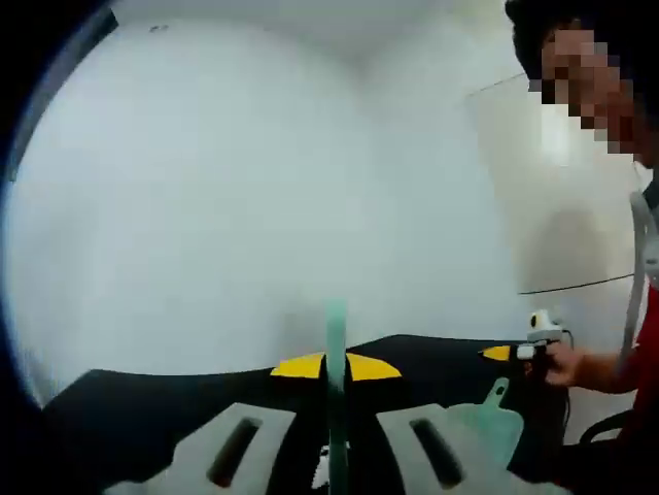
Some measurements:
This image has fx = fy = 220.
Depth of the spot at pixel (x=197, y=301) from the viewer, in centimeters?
52.3
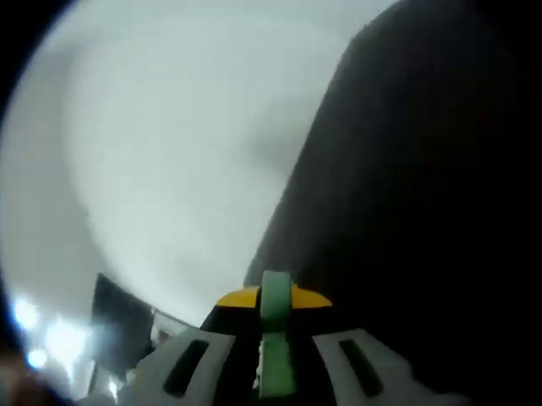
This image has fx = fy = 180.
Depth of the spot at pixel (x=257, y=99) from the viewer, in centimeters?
52.5
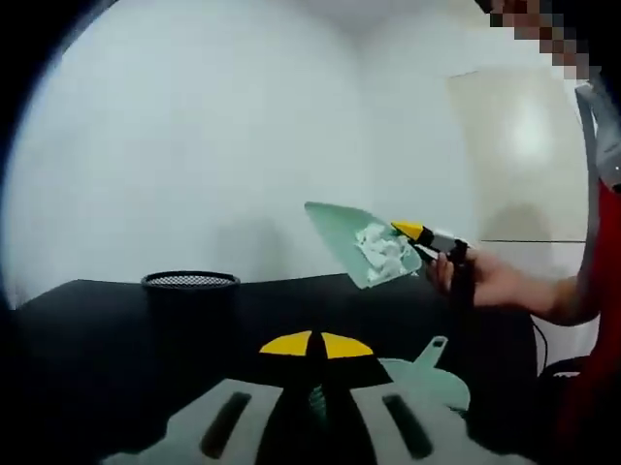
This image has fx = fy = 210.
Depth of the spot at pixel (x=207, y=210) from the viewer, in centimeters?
55.8
